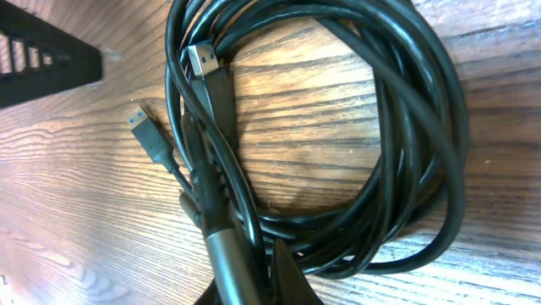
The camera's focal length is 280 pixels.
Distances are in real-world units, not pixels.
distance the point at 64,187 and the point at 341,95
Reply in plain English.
Taking depth into account, the point at 64,187 and the point at 341,95 are 306 mm apart.

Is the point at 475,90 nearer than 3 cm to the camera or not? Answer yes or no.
No.

